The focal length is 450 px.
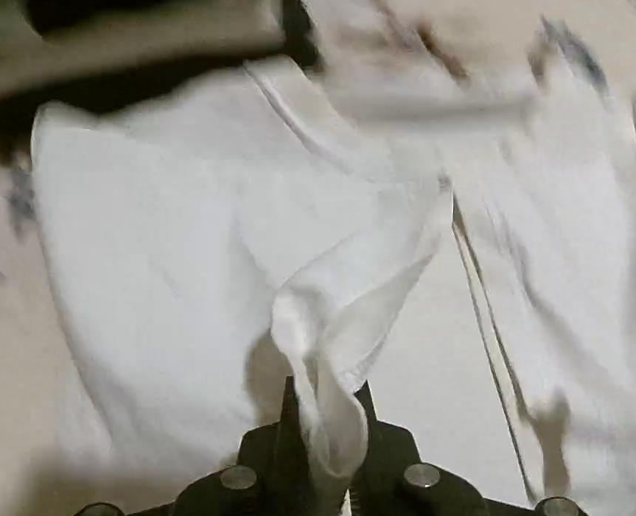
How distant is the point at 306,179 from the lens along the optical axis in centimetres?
17.4

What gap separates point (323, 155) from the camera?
0.179 metres

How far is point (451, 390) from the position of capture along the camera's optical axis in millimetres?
177

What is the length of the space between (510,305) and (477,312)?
1.8 centimetres

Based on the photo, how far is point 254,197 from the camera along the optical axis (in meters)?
0.164

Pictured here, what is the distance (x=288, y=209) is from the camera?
6.58 inches

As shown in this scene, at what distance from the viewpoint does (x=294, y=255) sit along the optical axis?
16.2 centimetres

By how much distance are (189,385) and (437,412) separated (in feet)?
0.322

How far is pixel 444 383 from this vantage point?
0.178 metres

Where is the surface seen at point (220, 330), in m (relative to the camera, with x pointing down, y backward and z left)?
(0.024, -0.148, 0.032)

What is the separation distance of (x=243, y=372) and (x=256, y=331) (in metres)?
0.015

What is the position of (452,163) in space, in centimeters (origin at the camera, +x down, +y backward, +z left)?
(-4.6, -21.3, -6.6)

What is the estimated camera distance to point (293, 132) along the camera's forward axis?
178 millimetres

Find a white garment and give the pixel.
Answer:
(181, 242)
